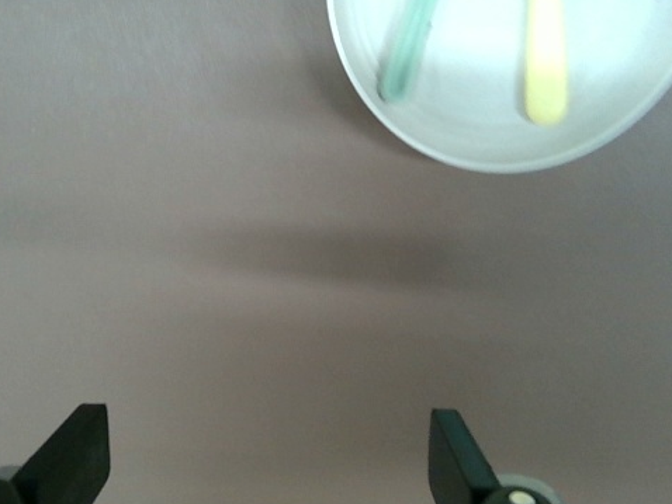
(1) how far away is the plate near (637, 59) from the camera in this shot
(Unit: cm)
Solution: 31.1 centimeters
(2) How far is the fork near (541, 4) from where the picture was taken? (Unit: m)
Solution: 0.299 meters
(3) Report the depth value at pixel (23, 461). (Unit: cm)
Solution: 38.8 centimeters
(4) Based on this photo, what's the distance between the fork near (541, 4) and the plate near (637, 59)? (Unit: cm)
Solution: 6.4 centimeters
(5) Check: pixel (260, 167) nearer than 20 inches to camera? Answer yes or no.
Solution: yes
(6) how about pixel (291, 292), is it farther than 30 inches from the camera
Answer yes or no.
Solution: no
